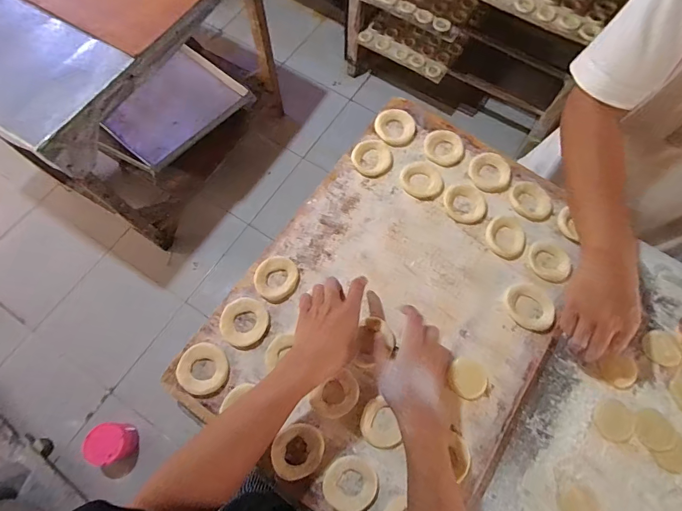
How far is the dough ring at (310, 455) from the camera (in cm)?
50.6
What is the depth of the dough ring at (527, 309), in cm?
57.9
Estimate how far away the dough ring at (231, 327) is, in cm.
55.3
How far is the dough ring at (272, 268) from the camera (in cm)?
58.0
